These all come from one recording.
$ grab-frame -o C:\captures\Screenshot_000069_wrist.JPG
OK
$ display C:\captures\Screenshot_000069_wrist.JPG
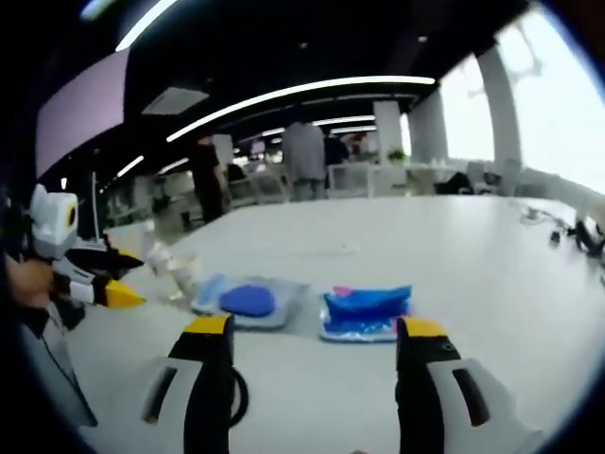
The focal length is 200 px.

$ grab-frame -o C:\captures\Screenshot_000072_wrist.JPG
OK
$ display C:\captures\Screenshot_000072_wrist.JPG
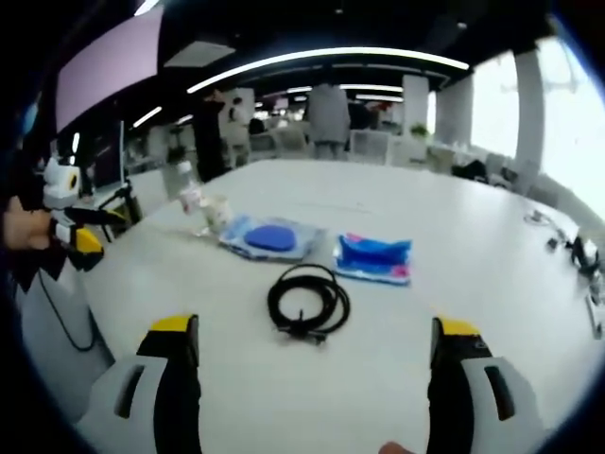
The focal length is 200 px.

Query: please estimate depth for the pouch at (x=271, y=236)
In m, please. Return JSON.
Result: {"value_m": 0.40}
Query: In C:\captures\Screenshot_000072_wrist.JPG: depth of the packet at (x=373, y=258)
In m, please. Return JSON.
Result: {"value_m": 0.32}
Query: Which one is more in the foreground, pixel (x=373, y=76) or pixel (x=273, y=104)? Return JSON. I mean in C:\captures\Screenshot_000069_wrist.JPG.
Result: {"value": "pixel (x=373, y=76)"}
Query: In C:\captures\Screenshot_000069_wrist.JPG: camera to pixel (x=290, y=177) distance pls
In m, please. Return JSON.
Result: {"value_m": 2.15}
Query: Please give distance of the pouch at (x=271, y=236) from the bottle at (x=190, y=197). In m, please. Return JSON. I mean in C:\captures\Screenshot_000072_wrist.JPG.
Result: {"value_m": 0.21}
